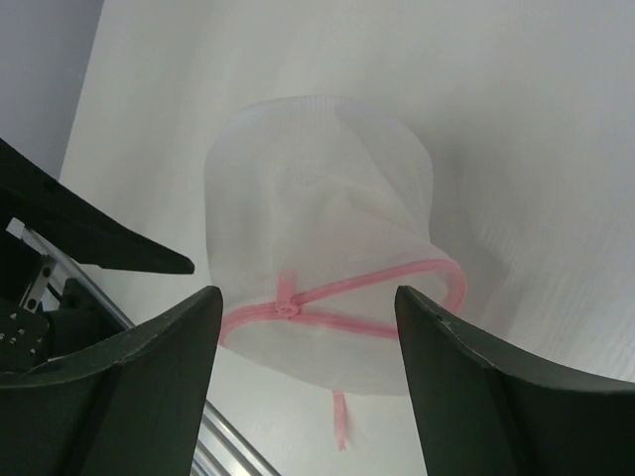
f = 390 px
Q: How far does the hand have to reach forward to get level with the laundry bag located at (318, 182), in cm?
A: About 7.5 cm.
